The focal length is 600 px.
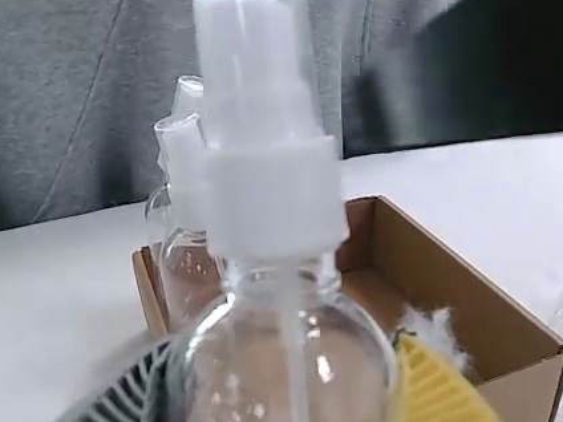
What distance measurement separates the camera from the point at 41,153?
18.42 inches

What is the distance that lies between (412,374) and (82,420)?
0.057 metres

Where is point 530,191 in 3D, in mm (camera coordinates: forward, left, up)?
(451, -183, 14)

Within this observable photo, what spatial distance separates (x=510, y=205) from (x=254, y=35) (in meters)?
0.382

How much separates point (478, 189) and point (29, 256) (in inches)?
13.23

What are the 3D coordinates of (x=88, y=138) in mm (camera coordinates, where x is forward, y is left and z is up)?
(474, 154, 58)

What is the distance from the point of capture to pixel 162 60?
1.511ft

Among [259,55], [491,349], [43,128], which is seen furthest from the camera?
[43,128]

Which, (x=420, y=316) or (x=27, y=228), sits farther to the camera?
(x=27, y=228)

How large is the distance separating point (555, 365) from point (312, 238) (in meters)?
0.195

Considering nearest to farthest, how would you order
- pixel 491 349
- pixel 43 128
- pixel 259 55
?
pixel 259 55 → pixel 491 349 → pixel 43 128

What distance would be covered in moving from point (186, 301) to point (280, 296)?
7.36 inches

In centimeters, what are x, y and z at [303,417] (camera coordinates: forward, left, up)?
(9.8, -0.4, -3.4)

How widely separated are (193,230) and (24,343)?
150mm

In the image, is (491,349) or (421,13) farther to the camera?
(421,13)

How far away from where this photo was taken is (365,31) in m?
0.530

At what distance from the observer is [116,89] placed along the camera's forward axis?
0.462 m

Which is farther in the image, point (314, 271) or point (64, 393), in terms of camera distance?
point (64, 393)

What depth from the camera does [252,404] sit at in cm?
9.9

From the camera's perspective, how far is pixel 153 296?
0.314 meters

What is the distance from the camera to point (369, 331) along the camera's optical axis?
0.111 meters

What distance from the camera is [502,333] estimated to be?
0.284m

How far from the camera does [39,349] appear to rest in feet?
1.108
